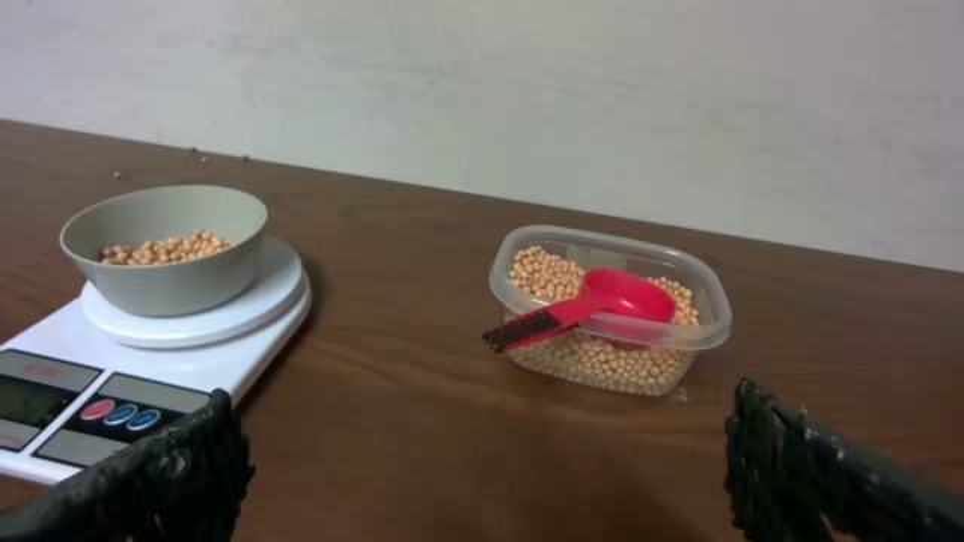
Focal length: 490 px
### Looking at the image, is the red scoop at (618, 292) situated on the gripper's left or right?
Right.

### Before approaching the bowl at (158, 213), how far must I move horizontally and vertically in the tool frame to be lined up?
Left 0.238 m; down 0.041 m.

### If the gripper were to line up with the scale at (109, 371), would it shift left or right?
Left.

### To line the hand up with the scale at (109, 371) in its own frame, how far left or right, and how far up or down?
Left 0.224 m; down 0.108 m.

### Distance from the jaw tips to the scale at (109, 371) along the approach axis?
0.168 m.

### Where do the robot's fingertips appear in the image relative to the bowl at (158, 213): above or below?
Below.

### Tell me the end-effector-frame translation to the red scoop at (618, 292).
Right 0.096 m; down 0.085 m; forward 0.230 m.

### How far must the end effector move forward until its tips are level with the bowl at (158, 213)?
0.271 m.

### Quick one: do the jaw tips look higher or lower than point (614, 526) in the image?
Higher.

